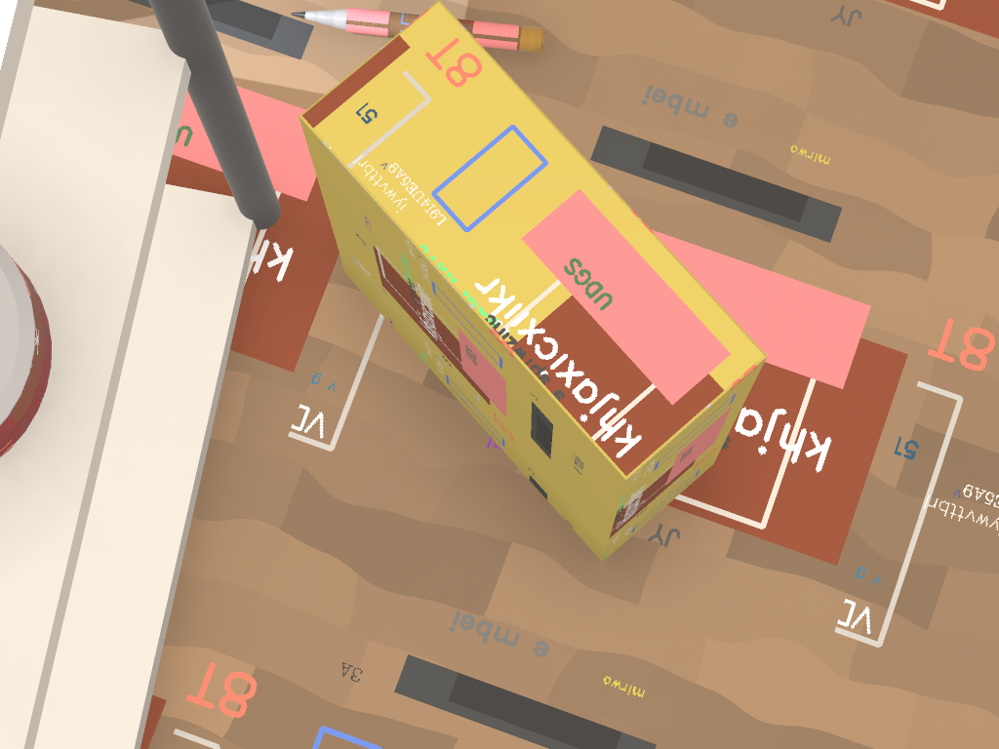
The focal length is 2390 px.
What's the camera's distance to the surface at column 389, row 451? ~96 cm
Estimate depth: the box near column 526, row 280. ~76 cm
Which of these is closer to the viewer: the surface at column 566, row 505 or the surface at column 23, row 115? the surface at column 23, row 115
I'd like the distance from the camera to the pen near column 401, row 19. ~99 cm
